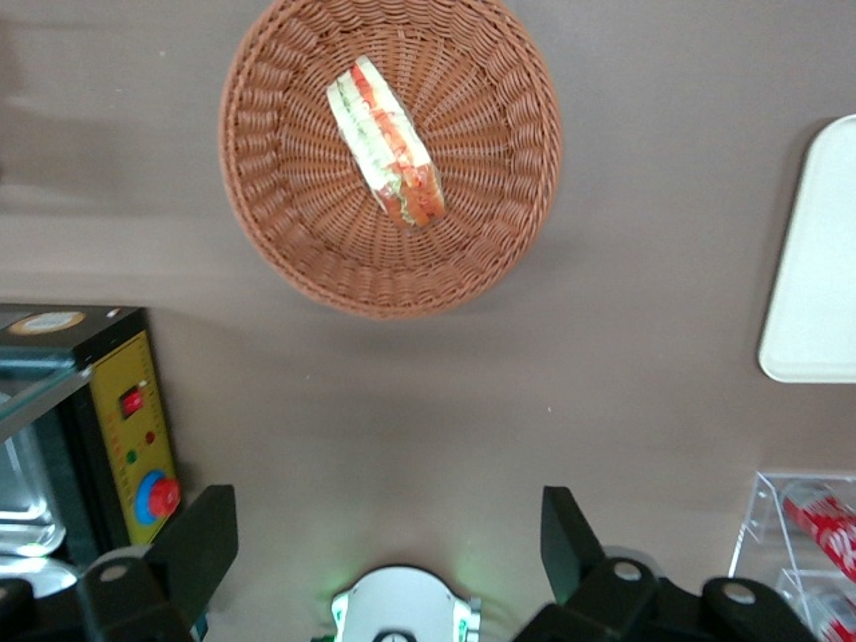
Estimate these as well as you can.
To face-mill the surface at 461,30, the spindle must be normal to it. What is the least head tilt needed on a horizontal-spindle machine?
about 31 deg

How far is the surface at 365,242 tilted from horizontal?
about 3 deg

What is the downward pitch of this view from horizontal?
about 69 deg

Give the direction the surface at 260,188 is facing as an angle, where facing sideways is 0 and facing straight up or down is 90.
about 28 deg

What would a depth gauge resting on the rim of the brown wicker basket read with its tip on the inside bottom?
about 0.045 m

